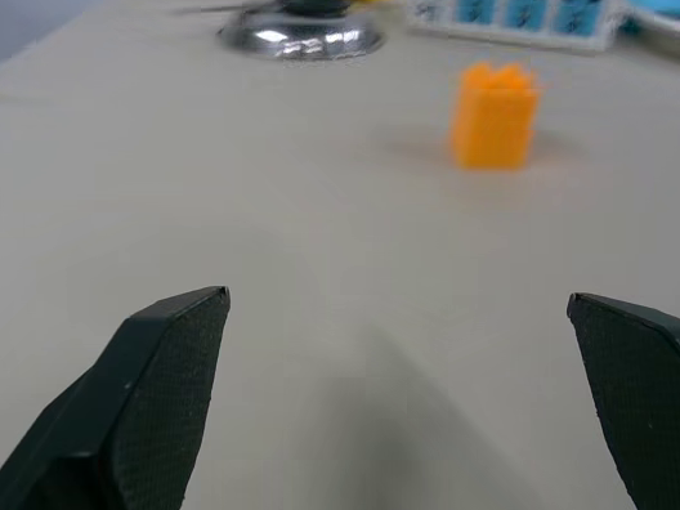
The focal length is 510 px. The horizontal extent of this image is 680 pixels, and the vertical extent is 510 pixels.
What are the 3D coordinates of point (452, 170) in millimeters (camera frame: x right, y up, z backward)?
(56, 41, -249)

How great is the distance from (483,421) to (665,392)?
0.07 meters

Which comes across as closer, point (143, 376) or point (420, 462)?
point (143, 376)

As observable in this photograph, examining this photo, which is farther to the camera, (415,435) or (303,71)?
(303,71)

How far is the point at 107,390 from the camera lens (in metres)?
0.06

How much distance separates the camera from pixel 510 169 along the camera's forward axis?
0.25 m

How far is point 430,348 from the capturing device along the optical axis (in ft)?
0.51

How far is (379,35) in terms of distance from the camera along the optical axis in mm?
432

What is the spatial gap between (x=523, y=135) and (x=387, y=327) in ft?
0.46

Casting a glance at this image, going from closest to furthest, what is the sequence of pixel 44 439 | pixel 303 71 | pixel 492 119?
1. pixel 44 439
2. pixel 492 119
3. pixel 303 71

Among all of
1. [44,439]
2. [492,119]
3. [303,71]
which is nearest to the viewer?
[44,439]

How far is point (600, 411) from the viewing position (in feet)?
0.28

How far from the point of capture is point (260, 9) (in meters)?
0.46

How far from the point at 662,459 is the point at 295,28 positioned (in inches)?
16.24

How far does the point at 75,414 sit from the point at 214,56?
392mm

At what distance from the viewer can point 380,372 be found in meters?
0.15

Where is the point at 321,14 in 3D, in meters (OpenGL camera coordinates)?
(-0.015, 0.200, -0.431)

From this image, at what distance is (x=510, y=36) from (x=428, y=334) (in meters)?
0.37

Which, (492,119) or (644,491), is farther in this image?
(492,119)

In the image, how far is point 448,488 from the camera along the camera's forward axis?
118 mm

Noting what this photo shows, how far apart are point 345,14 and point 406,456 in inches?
15.85

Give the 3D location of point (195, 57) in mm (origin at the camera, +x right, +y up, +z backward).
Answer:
(-112, 153, -403)

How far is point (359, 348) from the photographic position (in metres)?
0.16
